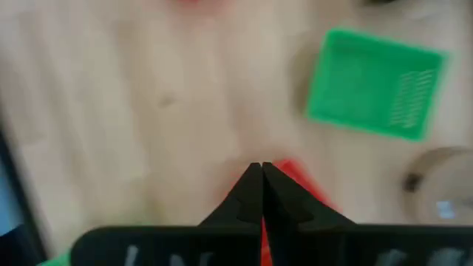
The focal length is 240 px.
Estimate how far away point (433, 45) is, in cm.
34.8
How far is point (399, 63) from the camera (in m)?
0.330
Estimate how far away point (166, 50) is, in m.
0.344
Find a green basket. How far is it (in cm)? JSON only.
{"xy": [377, 76], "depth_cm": 34.6}
